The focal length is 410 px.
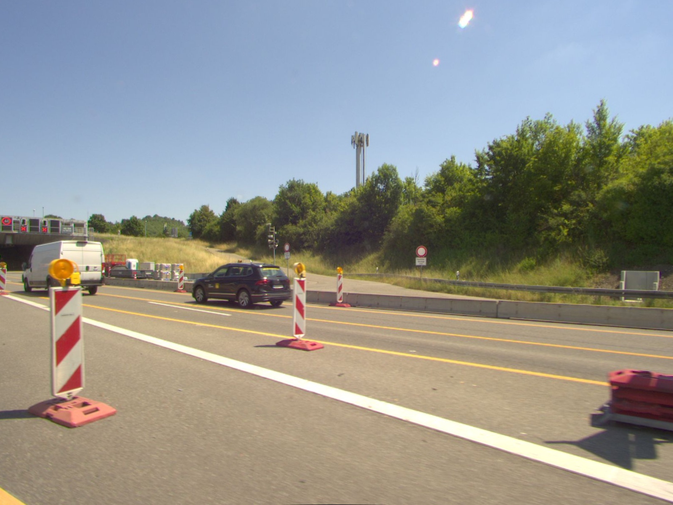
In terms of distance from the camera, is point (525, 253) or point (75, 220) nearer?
point (525, 253)

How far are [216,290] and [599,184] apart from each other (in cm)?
2643

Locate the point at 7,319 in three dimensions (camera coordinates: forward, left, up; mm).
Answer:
(11260, 9077, -1778)

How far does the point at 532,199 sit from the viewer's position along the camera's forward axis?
31564mm

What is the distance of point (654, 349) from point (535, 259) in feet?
65.4

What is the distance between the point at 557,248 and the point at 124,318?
1001 inches

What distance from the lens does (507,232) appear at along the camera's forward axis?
31.5m

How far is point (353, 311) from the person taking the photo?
15.0m

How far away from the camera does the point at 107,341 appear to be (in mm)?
8179

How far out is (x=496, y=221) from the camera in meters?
33.5

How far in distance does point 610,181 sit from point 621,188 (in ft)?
9.63

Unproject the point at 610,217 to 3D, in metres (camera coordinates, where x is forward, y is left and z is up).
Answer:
(24.78, -16.29, 1.97)

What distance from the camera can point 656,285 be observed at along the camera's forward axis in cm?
1970

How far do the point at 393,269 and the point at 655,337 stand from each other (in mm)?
31374

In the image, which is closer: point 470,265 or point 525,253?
point 525,253

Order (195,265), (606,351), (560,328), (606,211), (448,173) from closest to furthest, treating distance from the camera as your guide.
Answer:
(606,351) < (560,328) < (606,211) < (448,173) < (195,265)

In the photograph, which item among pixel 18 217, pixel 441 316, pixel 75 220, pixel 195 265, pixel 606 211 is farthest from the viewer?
pixel 75 220

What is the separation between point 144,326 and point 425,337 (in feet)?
22.5

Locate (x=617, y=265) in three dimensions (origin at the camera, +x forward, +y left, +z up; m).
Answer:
(22.66, -15.29, -0.67)

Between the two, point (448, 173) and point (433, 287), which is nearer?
point (433, 287)

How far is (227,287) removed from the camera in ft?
51.9

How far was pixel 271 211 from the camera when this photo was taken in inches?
3049

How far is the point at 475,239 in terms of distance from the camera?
1366 inches
